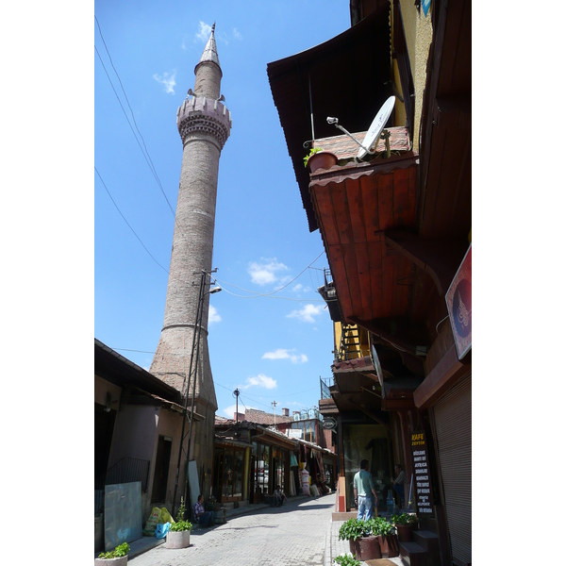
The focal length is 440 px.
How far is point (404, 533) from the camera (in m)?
7.730
